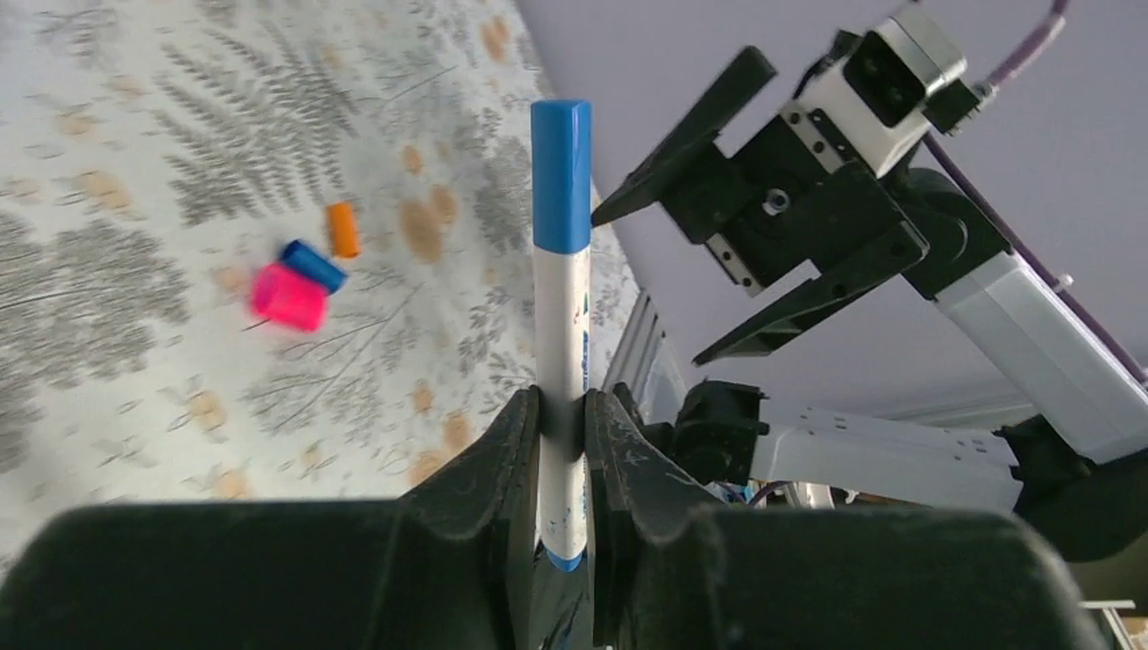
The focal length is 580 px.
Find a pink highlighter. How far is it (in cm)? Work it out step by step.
Location: (289, 298)
Endpoints: (281, 323), (299, 275)
Span in the image = sqrt((299 - 281)**2 + (323 - 275)**2) = 51 px
True span ~ 2.6 cm
Distance from the camera = focal length * true span / span in the image = 580 * 2.6 / 51 = 29.6 cm
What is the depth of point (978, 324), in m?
0.389
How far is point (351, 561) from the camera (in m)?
0.032
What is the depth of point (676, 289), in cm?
81.4
